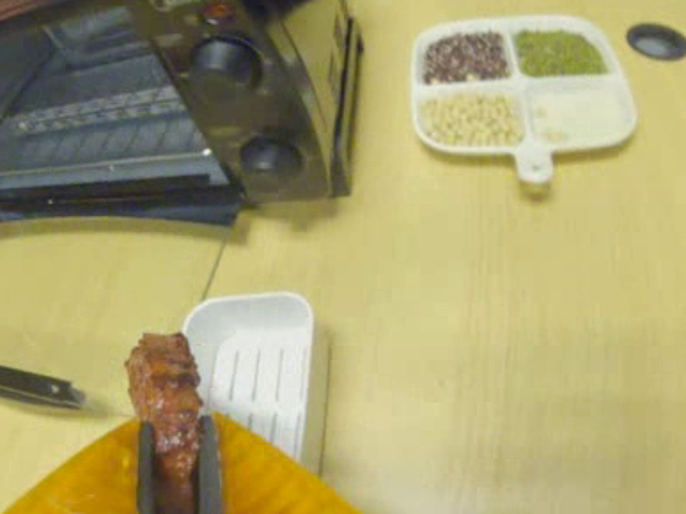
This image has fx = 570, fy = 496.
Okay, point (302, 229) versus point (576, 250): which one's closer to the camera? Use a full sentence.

Between point (302, 229) and point (576, 250), the one closer to the camera is point (576, 250).

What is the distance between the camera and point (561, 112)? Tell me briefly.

Judging by eye, point (561, 112) is 14.4 inches from the camera.

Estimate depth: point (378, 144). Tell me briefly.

Judging by eye, point (378, 144) is 16.0 inches from the camera.

